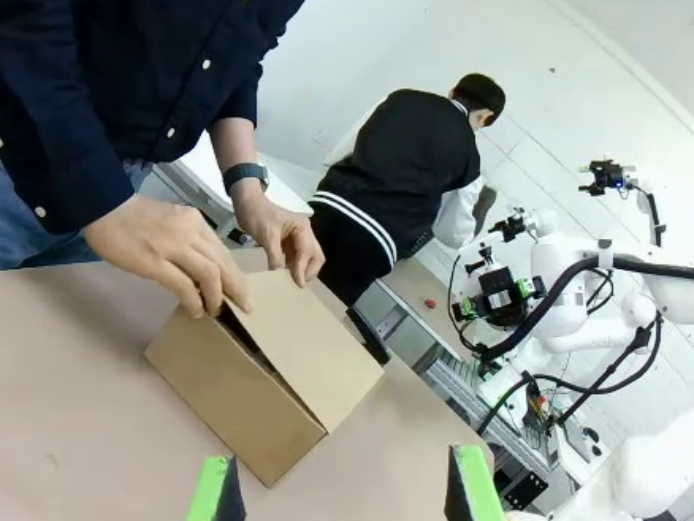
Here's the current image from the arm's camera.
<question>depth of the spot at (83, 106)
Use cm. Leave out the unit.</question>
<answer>45.1</answer>
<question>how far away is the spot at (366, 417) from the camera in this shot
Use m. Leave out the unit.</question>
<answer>0.775</answer>
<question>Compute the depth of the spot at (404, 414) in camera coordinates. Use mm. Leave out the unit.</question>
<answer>882</answer>
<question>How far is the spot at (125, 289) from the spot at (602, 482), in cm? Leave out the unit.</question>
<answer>79.7</answer>
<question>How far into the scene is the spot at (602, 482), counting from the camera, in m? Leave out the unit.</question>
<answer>0.852</answer>
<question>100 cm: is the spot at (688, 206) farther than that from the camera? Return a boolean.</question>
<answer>true</answer>
